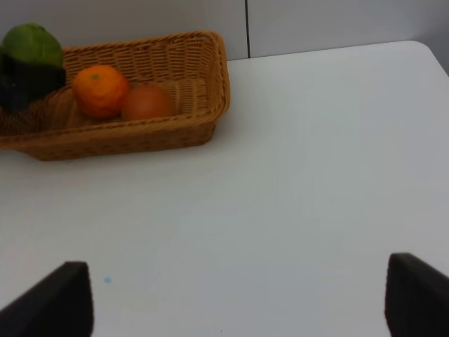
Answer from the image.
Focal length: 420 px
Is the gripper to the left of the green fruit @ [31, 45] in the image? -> no
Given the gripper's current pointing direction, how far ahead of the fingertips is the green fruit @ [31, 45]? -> about 0.366 meters
